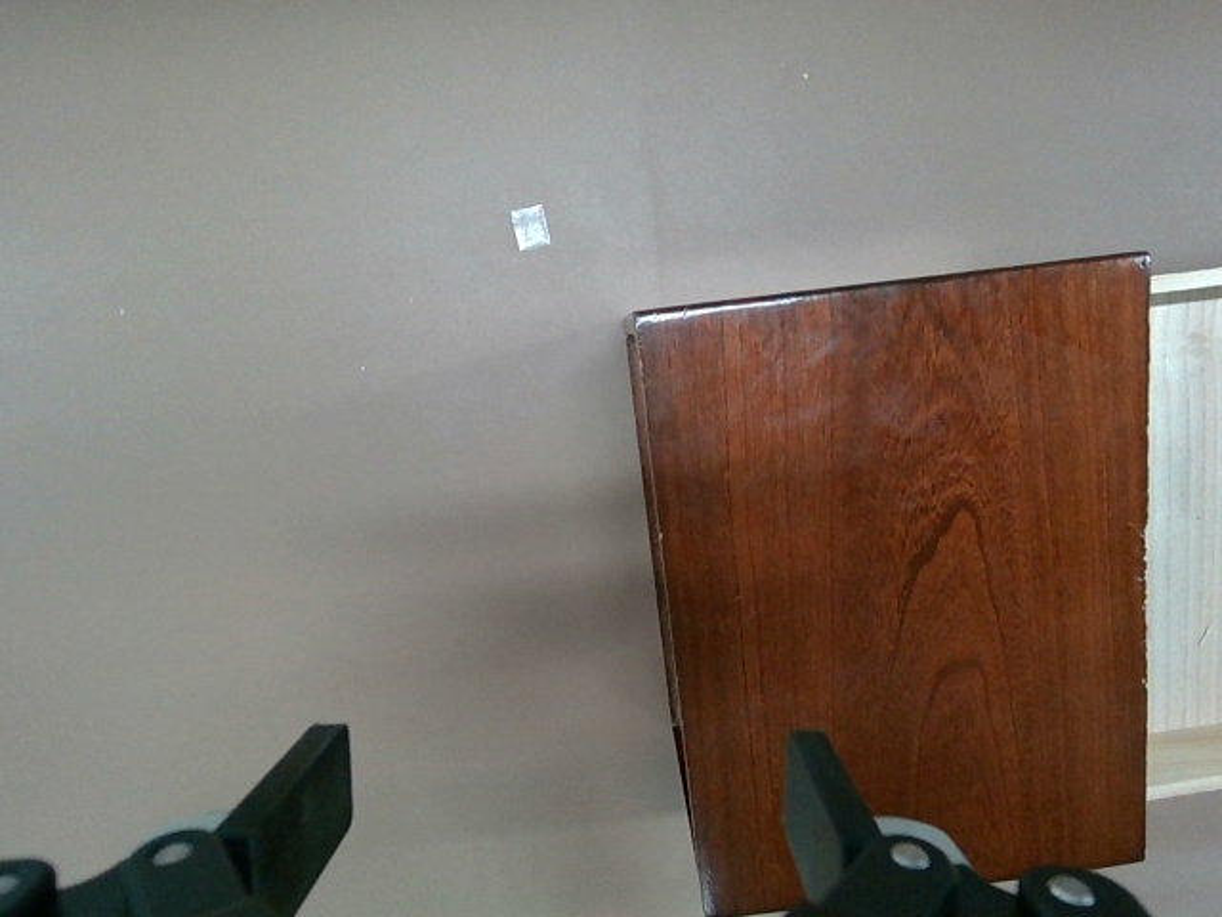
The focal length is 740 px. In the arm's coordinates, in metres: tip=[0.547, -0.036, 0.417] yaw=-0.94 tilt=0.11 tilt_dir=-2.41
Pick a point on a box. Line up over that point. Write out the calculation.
Box: at (898, 572)
Going straight down, the gripper lands at: (597, 439)
Offset right in the picture ~ 0.159 m
Offset up in the picture ~ -0.039 m
Picture right, in the arm's axes = (cos(yaw), sin(yaw)) = (cos(-0.94), sin(-0.94)) = (0.590, -0.808)
Picture up, in the arm's axes = (-sin(yaw), cos(yaw)) = (0.808, 0.590)
Move = offset right * picture right + offset up * picture up = 0.159 * (0.590, -0.808) + (-0.039) * (0.808, 0.590) = (0.062, -0.151) m
Target = tip + move = (0.547, -0.036) + (0.062, -0.151) = (0.609, -0.187) m
Length of the move = sqrt(0.062**2 + (-0.151)**2) = 0.163 m
Already lined up (within 0.02 m)? 0.163 >= 0.02, so no
